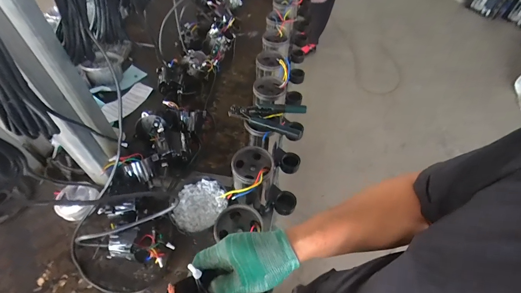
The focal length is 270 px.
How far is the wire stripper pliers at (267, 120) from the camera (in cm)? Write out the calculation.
Opposite edges: (230, 108), (306, 112)
Real size parallel to the image plane ~ 18.3 cm
Size in the image = sqrt((306 - 230)**2 + (112 - 108)**2) = 76 px
Depth = focal length * real size / size in the image = 270 * 18.3 / 76 = 65.0 cm
